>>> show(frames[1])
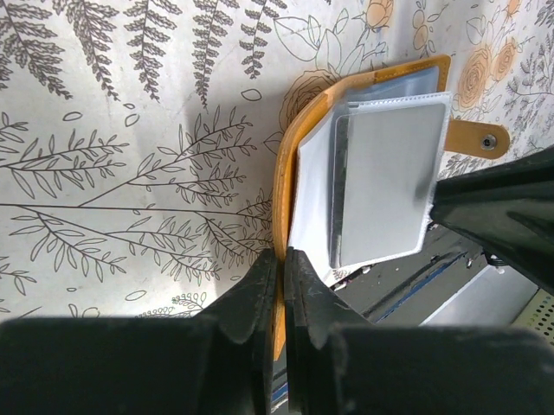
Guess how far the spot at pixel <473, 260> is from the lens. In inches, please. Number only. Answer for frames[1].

15.3

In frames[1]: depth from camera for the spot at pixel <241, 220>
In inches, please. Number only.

6.5

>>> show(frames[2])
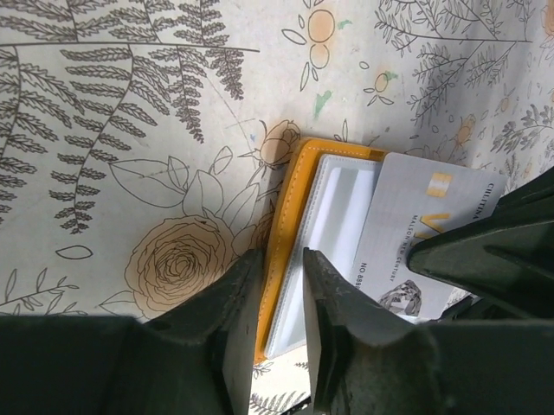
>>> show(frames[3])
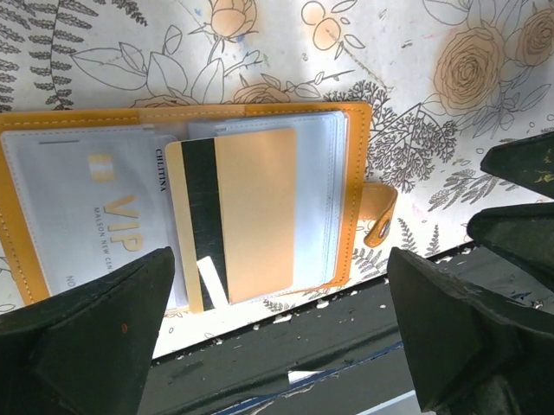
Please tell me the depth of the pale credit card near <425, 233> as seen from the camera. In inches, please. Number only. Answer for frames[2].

6.8

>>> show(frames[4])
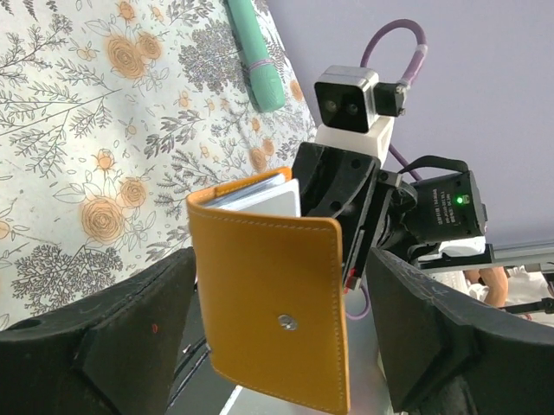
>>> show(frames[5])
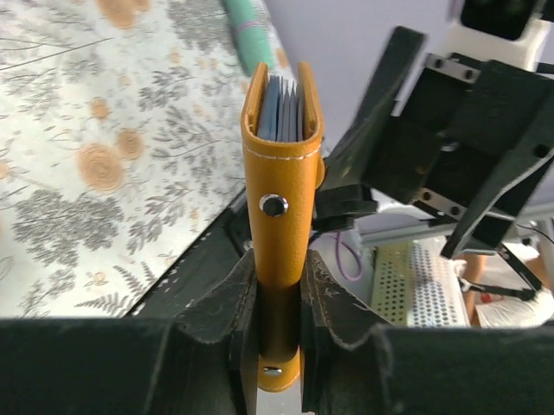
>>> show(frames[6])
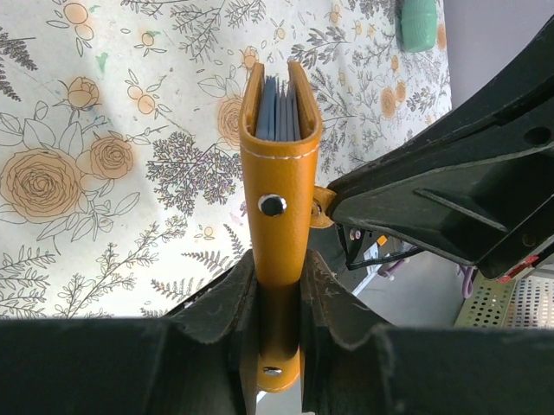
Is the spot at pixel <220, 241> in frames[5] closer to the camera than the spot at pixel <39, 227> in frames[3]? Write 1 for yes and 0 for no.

0

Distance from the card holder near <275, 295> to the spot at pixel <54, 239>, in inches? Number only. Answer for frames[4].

8.5

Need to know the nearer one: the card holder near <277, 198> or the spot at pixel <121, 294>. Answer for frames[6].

card holder near <277, 198>

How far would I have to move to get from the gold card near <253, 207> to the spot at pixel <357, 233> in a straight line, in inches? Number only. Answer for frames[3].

2.5

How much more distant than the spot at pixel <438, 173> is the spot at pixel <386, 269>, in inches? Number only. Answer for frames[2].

1.0

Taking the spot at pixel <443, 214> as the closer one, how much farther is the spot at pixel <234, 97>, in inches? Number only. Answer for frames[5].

10.8

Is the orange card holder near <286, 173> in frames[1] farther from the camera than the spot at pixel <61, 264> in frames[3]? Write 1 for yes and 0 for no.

0

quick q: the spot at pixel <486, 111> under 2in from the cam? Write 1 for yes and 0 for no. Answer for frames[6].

0

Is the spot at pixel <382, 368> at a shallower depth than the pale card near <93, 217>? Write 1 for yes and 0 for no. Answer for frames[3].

0

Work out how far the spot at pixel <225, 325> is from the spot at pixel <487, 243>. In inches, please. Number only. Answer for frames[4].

19.2

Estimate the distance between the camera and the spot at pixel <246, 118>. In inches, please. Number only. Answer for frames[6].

3.6

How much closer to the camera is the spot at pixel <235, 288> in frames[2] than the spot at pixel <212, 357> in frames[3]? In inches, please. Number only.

4.6

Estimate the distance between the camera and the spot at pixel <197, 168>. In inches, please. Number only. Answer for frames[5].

16.6

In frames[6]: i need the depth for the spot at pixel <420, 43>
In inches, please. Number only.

18.7

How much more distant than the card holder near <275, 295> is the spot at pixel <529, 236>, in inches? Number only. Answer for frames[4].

20.4

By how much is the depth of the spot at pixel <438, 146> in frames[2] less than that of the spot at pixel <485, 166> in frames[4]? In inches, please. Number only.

17.5

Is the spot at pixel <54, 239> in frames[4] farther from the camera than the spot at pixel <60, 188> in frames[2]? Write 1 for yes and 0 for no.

1

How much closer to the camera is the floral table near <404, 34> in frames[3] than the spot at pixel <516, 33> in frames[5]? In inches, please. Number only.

1.8

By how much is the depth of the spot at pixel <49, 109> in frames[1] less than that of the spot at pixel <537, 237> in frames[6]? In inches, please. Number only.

1.8

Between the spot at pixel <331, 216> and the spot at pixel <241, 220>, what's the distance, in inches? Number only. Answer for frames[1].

1.9

